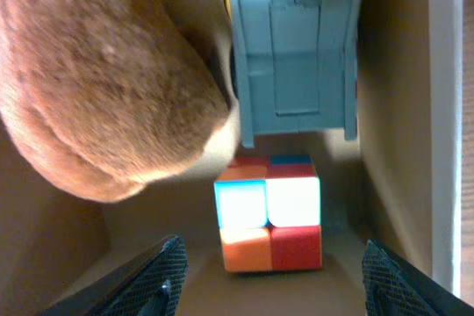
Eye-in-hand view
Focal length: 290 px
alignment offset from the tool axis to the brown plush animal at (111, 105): 55 mm left; 46 mm up.
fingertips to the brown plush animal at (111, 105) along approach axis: 24 mm.
